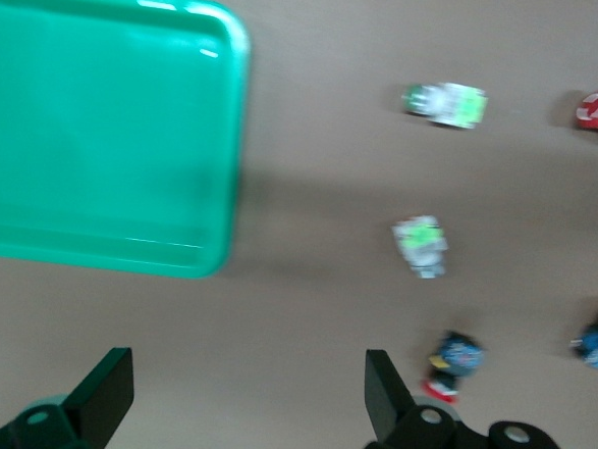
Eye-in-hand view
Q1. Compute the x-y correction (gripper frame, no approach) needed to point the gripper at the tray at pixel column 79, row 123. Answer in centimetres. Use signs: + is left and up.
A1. (18.9, 12.7)

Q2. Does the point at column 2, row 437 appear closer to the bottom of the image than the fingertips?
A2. yes

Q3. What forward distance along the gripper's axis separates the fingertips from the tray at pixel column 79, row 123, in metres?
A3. 0.247

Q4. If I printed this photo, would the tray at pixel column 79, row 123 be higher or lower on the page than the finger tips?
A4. higher

